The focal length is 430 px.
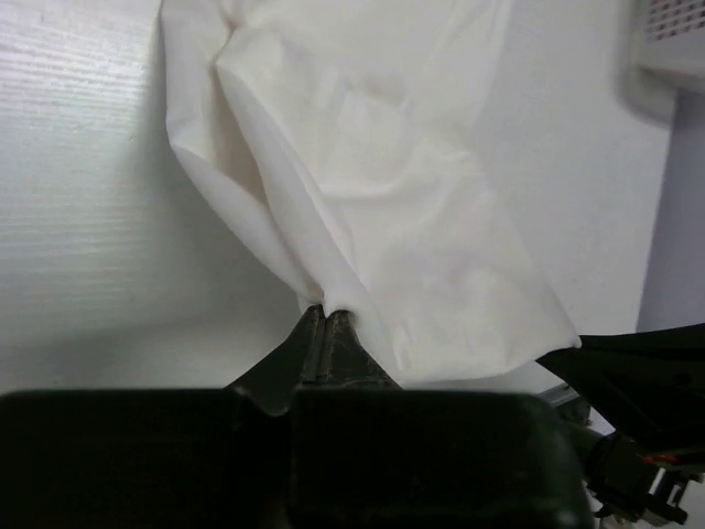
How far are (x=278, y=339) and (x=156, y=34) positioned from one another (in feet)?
0.644

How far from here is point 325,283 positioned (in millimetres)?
160

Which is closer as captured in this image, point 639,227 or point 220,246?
point 220,246

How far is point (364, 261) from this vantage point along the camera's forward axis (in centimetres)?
26.6

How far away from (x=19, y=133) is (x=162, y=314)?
0.114 meters

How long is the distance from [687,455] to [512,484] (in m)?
0.289

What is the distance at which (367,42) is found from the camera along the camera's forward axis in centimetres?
29.7

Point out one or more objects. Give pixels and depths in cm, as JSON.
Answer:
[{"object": "cloth", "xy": [375, 187], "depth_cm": 29.5}]

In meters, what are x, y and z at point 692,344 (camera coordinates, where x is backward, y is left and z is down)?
(-0.230, -0.187, 0.041)

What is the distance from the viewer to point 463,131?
36.4 centimetres

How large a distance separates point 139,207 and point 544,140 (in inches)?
15.91

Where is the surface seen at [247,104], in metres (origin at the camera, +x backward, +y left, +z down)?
(-0.213, 0.048, -0.082)

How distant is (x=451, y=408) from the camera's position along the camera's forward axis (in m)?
0.034

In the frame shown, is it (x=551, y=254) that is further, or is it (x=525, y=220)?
(x=551, y=254)

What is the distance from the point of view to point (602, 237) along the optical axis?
22.56 inches

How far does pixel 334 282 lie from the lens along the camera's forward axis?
6.28 inches

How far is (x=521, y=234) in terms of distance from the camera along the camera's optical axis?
17.96 inches

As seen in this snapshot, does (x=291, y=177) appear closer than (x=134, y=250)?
Yes
